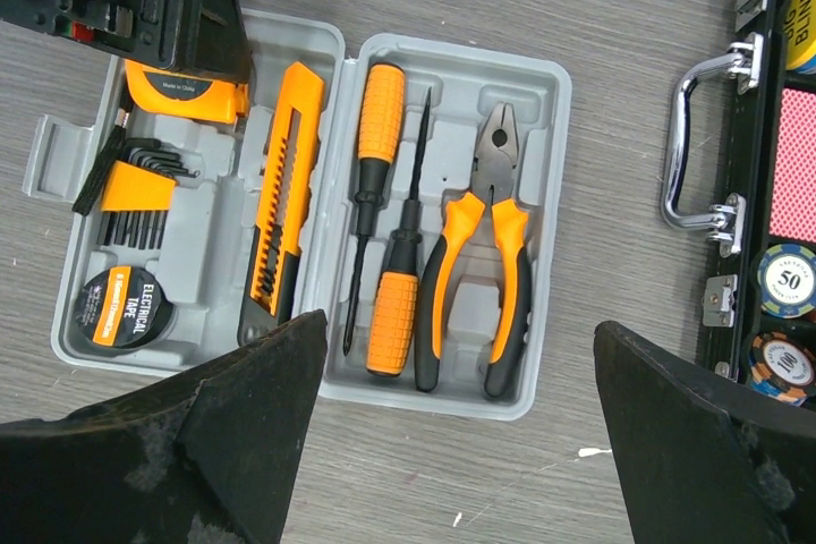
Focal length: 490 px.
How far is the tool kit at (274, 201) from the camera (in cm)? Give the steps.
Actual span ≈ 26.5 cm
Edge pixels: (27, 169), (553, 239)
Span in the image = √((553 - 27)² + (239 - 169)²) = 531 px
Distance from the camera = focal length × actual span / span in the image = 490 × 26.5 / 531 = 24.5 cm
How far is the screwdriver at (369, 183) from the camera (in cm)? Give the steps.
Actual span ≈ 15.6 cm
Edge pixels: (342, 347), (390, 65)
Span in the image = √((390 - 342)² + (347 - 65)²) = 286 px
Distance from the camera = focal length × actual span / span in the image = 490 × 15.6 / 286 = 26.7 cm
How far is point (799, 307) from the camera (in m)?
0.27
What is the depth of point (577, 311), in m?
0.29
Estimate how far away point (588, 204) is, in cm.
29.6
